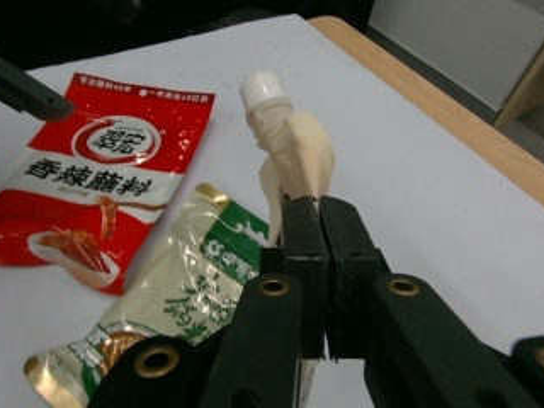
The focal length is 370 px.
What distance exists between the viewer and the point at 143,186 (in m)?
0.323

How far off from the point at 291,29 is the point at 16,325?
0.475 meters

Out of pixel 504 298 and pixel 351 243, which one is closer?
pixel 351 243

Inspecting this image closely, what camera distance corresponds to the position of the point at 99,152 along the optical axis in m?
0.347

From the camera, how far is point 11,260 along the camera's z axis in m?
0.274

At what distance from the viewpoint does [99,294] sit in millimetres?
270

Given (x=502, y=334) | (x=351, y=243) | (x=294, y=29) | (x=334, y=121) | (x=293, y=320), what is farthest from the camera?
(x=294, y=29)

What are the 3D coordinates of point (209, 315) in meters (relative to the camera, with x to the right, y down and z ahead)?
(-0.043, 0.078, 0.260)

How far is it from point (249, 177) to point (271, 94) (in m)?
0.223

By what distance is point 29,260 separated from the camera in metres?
0.276

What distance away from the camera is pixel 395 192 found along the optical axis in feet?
1.147

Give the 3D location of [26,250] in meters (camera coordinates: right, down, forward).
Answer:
(-0.179, 0.034, 0.273)

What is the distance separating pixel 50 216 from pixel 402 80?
0.448 meters

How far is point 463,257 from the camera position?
309 mm

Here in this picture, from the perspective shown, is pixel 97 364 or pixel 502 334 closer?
pixel 97 364

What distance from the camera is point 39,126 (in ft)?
1.217

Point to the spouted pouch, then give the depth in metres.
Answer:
(289, 147), 0.109 metres

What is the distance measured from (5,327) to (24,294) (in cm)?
2.3
